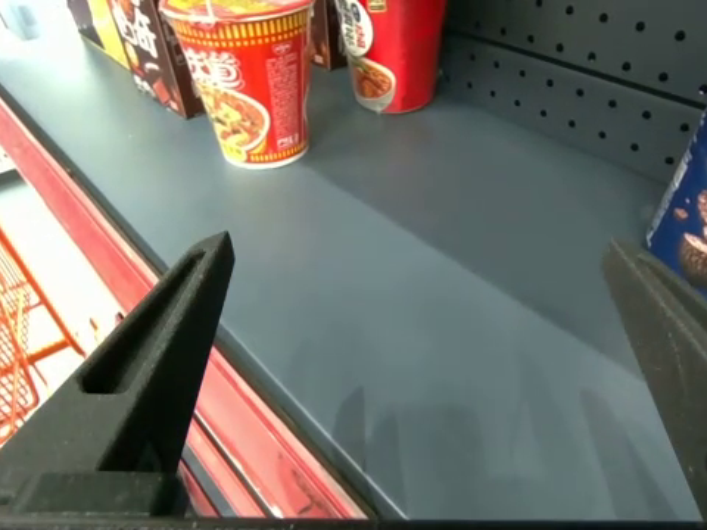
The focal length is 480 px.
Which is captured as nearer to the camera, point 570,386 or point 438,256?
point 570,386

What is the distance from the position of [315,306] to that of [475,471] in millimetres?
115

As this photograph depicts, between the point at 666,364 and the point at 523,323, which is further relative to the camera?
the point at 523,323

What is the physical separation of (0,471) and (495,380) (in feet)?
0.632

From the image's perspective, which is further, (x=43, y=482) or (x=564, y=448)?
(x=564, y=448)

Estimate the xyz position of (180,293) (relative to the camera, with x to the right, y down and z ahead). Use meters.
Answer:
(-0.035, 0.006, 0.103)

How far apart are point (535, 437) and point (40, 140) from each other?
46.0 centimetres

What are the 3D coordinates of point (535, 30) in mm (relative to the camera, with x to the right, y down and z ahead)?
(127, -163, 326)

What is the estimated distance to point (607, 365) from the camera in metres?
0.221

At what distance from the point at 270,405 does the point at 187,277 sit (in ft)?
0.410

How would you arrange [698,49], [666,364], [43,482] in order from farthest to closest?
1. [698,49]
2. [666,364]
3. [43,482]

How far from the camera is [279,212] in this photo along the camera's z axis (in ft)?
1.053

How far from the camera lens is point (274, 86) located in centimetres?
32.1

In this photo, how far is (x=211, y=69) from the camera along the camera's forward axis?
310mm

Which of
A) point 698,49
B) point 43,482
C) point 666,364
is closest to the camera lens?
point 43,482

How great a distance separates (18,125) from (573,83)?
0.438m

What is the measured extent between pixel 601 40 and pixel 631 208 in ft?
0.357

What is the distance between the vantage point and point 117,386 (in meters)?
0.085

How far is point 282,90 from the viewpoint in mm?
326

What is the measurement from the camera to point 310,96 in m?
0.439

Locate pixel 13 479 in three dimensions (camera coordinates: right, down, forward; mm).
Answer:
(-44, 28, 66)

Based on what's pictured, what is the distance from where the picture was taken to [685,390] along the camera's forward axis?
0.282 feet

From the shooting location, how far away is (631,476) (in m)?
0.186
